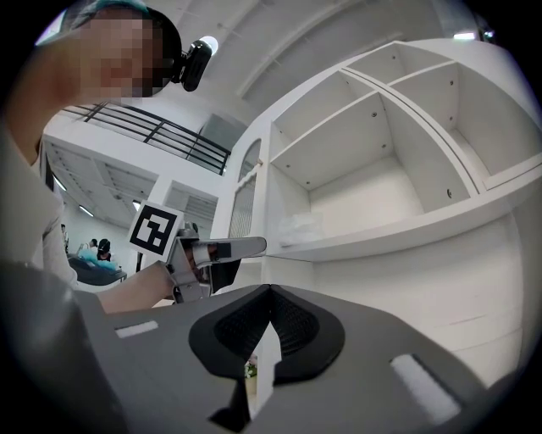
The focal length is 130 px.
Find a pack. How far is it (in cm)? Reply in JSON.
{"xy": [301, 226], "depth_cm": 25.3}
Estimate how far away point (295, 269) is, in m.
0.37
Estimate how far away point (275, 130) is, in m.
0.56
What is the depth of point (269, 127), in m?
0.54
